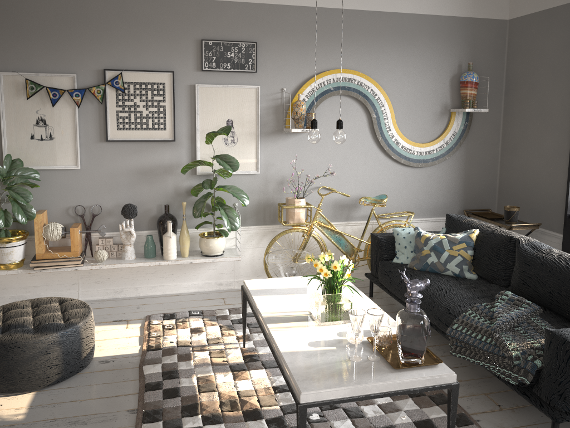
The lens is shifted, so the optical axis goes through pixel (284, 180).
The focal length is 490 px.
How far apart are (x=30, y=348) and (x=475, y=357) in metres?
2.54

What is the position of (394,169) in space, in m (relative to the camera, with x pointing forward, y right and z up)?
(4.93, 1.10, 0.11)

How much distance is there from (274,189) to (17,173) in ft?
7.04

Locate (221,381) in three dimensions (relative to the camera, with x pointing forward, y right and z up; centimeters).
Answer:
(299, -39, -122)

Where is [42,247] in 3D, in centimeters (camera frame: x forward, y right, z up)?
(397, -195, -54)

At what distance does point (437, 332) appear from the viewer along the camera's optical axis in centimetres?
374

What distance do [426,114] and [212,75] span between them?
2150mm

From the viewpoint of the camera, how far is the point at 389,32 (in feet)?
15.6

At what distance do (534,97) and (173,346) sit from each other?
3925 mm

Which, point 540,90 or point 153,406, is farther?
point 540,90

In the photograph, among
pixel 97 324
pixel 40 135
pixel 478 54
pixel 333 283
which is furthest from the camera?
pixel 478 54

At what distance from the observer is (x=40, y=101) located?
4053 mm

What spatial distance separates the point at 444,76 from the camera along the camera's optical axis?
16.2 feet

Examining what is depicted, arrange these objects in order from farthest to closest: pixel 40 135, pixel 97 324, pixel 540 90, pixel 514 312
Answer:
pixel 540 90
pixel 40 135
pixel 97 324
pixel 514 312

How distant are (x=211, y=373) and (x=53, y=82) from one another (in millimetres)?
2668

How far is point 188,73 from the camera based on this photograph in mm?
4336

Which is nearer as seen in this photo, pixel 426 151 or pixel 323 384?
pixel 323 384

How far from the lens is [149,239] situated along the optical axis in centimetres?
425

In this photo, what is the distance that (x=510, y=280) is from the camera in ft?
11.7

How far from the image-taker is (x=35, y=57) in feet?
13.2

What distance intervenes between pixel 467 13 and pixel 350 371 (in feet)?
13.2

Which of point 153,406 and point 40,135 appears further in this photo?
point 40,135

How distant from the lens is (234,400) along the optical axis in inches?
109
